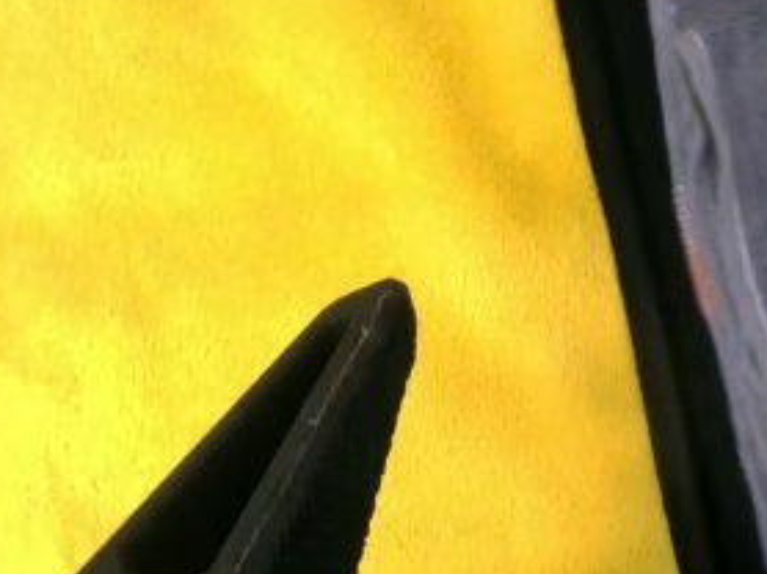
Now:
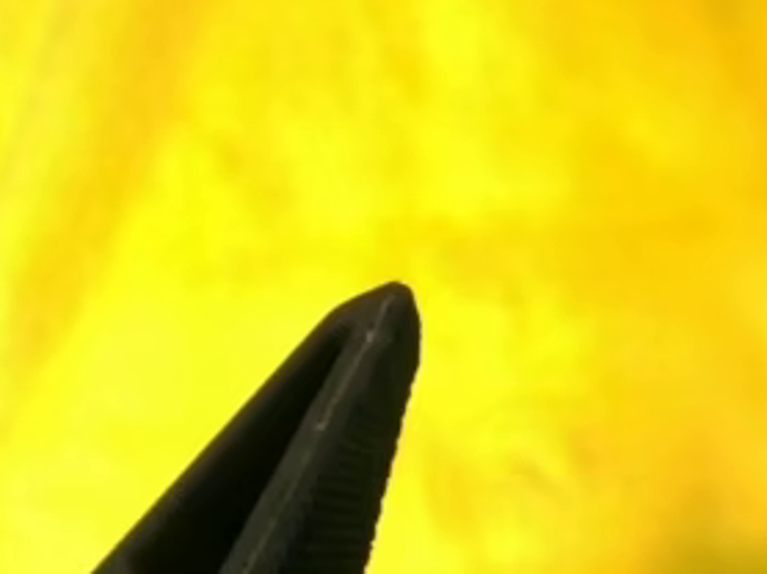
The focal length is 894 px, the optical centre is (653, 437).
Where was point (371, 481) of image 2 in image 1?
on the gripper
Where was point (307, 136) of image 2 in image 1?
out of view
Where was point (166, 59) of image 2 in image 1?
out of view
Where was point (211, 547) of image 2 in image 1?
on the gripper
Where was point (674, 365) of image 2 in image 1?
hidden
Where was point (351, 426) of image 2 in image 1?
on the gripper
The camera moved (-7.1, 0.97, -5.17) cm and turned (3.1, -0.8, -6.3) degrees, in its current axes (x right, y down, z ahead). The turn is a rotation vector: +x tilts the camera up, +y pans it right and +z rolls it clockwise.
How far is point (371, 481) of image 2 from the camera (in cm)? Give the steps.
Match in image 1: it moves with the camera, so can't triangulate
Depth by eye ≈ 11.0 cm
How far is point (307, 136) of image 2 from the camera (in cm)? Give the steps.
Match in image 1: out of view, so can't triangulate
Depth by eye ≈ 25.1 cm
